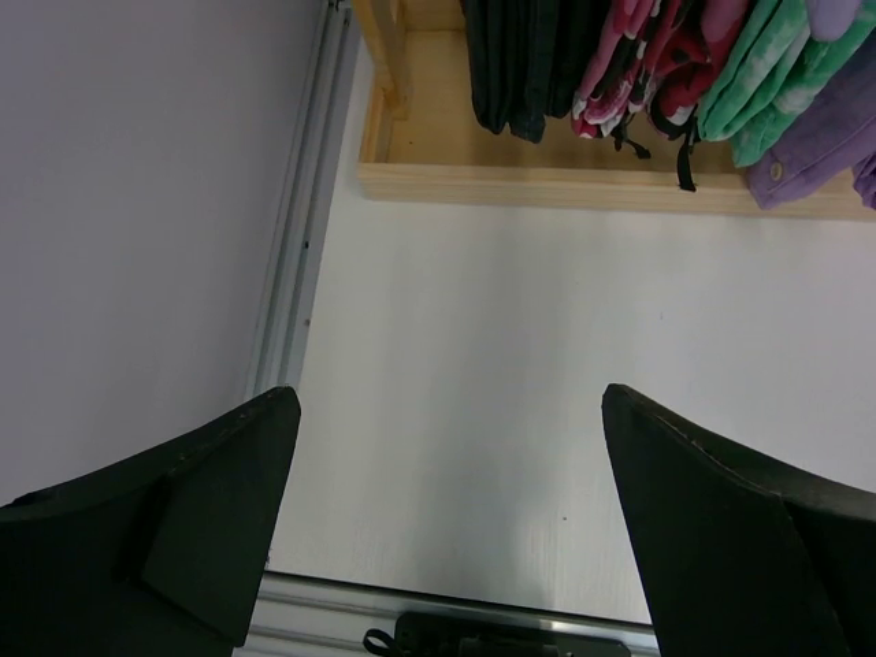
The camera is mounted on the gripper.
Measured left/right from the fingertips, the cloth at pixel (x=823, y=58) sits 21cm right.
The cloth at pixel (x=823, y=58) lies at roughly 29cm from the camera.
